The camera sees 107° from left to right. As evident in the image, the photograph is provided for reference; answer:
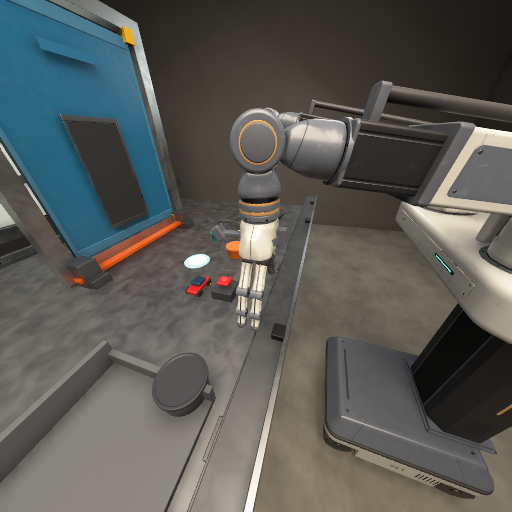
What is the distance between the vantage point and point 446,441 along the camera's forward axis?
2.323ft

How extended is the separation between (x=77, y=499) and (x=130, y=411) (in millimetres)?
116

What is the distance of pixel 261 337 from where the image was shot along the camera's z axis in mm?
482

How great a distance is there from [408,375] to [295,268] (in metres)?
0.79

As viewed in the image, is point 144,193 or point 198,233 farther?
point 198,233

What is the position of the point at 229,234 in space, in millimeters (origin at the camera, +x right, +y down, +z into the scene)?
(-44, -35, 311)

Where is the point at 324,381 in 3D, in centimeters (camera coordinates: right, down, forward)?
(36.5, 66.8, 100.9)

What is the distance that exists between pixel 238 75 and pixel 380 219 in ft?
9.06

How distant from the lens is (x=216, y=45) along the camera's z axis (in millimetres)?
2371

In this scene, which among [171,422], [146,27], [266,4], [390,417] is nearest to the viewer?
[171,422]

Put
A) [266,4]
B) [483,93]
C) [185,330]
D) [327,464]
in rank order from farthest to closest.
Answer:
[266,4], [483,93], [327,464], [185,330]

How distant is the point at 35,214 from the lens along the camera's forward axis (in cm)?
64.0

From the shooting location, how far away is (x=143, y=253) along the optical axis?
1.02 m

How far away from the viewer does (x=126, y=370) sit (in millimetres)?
472

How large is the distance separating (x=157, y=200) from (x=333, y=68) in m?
2.54

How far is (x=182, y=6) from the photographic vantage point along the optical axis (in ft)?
7.49

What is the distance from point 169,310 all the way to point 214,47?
3.31m

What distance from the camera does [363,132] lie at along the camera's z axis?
20.4 cm

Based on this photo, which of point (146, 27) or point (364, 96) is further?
point (146, 27)

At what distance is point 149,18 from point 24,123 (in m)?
3.28

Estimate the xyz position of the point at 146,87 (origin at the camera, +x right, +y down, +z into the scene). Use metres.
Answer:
(-0.550, -0.846, 0.951)

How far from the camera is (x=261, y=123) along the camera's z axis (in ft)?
0.65

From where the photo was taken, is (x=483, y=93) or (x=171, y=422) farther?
(x=483, y=93)
